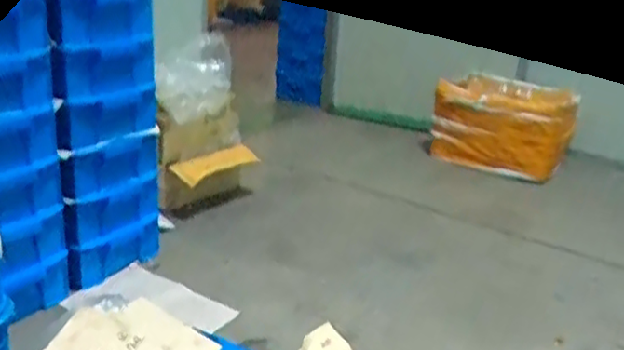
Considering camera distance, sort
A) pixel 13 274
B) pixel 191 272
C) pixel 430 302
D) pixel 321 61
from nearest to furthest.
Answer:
pixel 13 274
pixel 430 302
pixel 191 272
pixel 321 61

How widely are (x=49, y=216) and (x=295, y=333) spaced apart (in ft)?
1.711

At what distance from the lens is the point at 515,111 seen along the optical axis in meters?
1.559

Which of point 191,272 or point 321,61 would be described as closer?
point 191,272

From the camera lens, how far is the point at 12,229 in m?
1.194

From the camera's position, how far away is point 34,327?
1.294 metres

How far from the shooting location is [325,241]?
6.299 feet

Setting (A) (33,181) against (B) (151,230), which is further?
(B) (151,230)

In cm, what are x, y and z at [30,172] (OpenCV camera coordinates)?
(-49.9, -0.4, 116.2)

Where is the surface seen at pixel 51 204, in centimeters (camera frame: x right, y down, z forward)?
(-48.8, 5.5, 123.0)

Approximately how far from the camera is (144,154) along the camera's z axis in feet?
4.568

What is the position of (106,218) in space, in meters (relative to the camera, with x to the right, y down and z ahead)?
(-0.421, 0.089, 1.345)

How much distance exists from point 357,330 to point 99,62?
78.0 centimetres

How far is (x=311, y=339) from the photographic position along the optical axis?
3.113ft

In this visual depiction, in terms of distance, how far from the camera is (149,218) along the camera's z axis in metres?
1.445

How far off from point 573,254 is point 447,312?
0.367 m

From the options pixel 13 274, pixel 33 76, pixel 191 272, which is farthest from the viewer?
pixel 191 272

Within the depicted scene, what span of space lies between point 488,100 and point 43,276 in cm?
105.5

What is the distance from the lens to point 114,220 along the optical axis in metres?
1.365

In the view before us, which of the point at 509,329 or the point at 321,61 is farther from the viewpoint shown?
the point at 321,61

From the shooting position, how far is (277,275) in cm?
156.5

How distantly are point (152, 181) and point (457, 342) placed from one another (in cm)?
73.7

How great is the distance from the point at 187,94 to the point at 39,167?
0.527 m
